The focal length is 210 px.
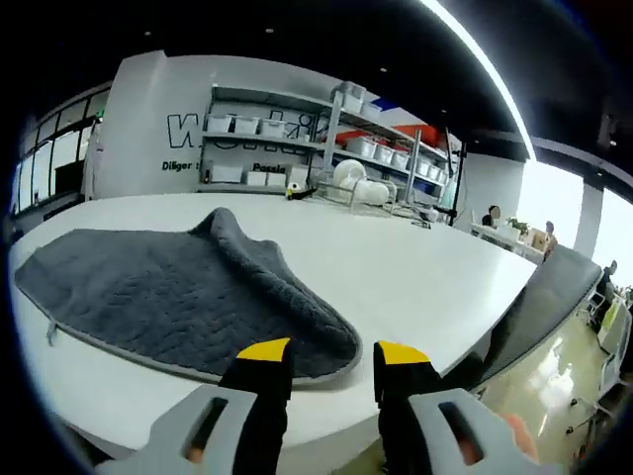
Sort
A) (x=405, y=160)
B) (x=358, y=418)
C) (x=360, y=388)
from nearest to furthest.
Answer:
(x=358, y=418) → (x=360, y=388) → (x=405, y=160)

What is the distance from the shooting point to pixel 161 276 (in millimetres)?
220

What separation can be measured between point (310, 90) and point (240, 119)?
4.343 feet

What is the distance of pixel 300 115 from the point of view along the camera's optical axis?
2610 mm

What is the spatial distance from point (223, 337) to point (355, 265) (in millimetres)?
277

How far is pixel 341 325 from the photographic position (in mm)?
187

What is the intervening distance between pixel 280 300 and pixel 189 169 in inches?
111.63

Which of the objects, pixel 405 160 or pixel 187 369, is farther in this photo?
pixel 405 160

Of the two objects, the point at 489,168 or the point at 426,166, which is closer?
the point at 426,166

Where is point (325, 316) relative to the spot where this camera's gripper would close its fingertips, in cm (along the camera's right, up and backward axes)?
(-1.2, -1.1, -6.6)

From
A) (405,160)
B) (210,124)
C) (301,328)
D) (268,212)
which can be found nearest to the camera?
(301,328)

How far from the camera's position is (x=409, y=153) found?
3680 mm

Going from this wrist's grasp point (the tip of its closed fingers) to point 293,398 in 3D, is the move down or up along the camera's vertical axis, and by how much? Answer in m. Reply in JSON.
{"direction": "down", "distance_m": 0.059}

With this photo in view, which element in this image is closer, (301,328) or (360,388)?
(360,388)

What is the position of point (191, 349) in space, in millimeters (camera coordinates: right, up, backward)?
(-117, -89, -137)

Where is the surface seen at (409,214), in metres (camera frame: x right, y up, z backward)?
(0.509, 0.197, -1.205)

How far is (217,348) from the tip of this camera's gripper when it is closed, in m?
0.114

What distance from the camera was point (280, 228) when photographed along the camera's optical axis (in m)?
0.546

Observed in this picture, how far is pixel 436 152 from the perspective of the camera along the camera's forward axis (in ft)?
11.111

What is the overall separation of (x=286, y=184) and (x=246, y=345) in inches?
103.26

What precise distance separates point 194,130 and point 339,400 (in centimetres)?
302.7

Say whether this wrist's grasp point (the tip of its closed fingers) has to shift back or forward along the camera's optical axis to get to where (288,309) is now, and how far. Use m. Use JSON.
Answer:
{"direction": "forward", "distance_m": 0.078}

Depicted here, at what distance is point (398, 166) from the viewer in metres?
3.053

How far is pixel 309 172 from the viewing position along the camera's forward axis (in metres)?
2.725

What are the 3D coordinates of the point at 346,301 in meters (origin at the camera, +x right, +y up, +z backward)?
(0.026, -0.073, -0.271)

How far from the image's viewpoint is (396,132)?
2.795 meters

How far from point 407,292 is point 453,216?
1.623 metres
